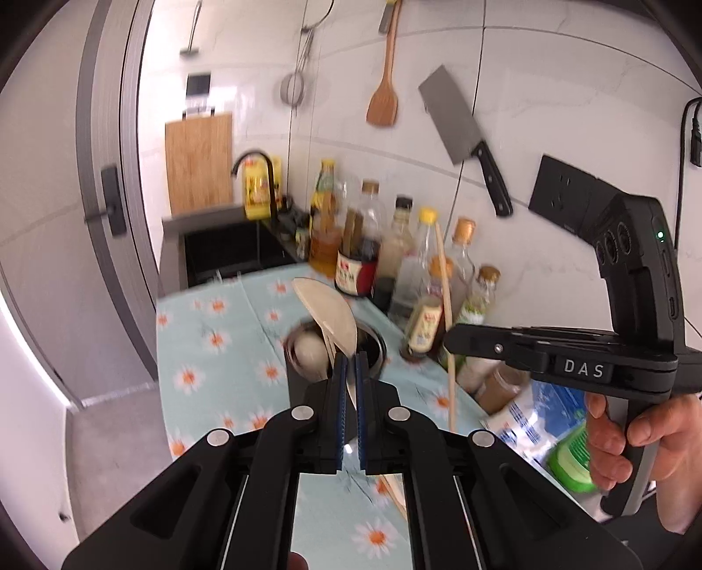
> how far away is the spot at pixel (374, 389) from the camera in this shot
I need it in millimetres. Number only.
93
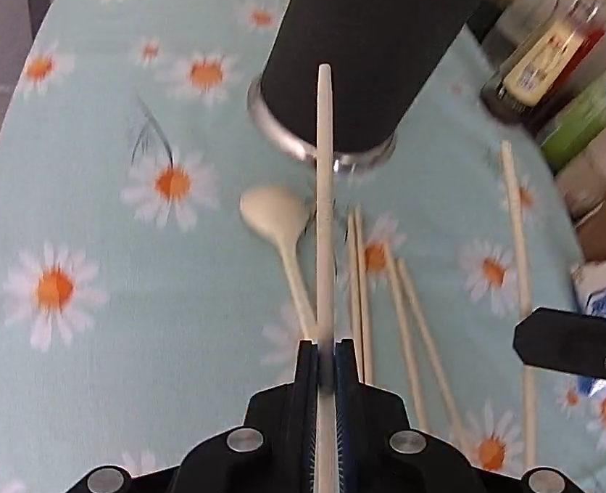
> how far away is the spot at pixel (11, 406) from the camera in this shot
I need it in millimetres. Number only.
182
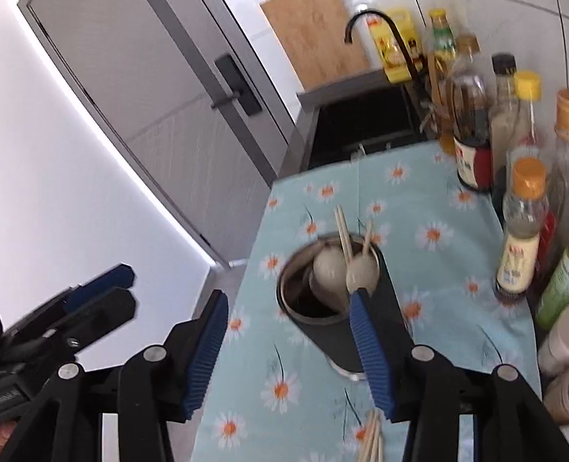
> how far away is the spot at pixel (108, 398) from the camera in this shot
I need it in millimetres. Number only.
64
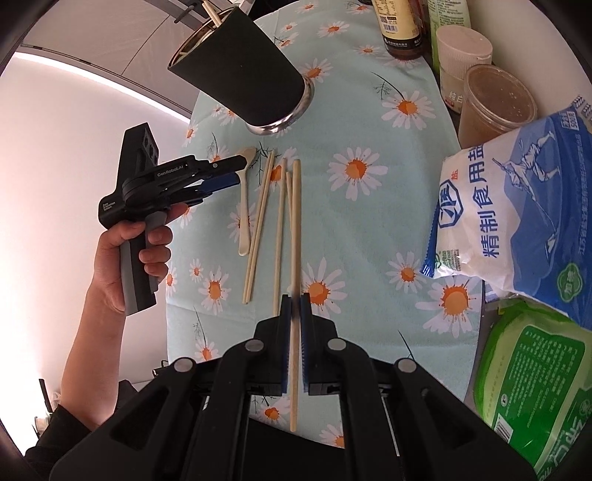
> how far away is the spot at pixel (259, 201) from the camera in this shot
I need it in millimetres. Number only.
275
